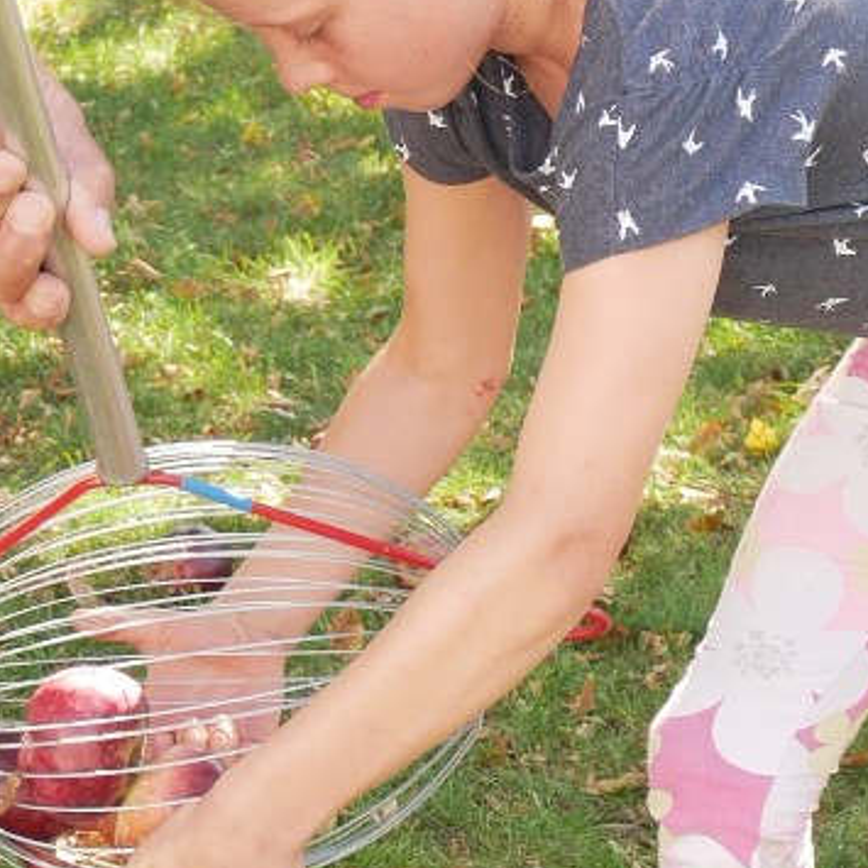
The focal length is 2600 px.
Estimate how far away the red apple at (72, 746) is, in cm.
220.3
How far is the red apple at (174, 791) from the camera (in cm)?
221.5
